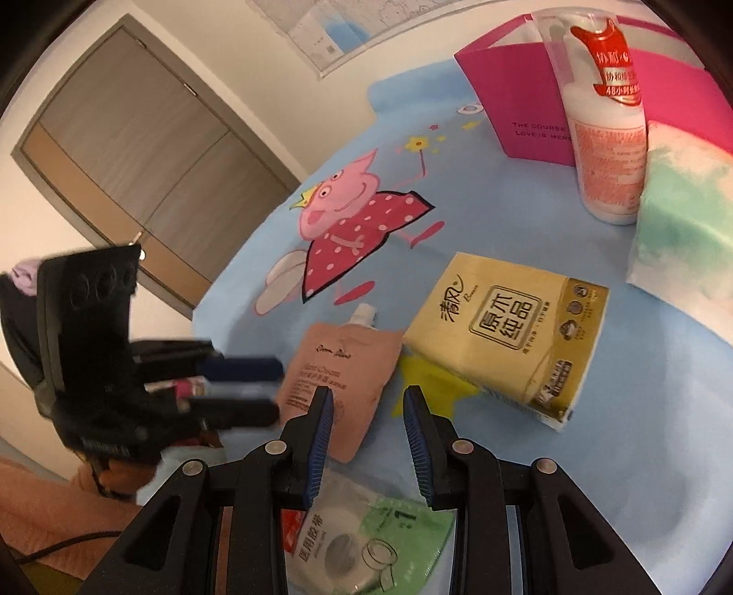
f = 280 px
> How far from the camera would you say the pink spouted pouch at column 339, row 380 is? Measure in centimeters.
about 14.2 centimeters
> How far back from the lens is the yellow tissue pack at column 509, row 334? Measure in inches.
about 3.6 inches
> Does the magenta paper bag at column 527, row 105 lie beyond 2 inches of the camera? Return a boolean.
true
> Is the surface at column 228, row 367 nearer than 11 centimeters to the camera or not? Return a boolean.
false
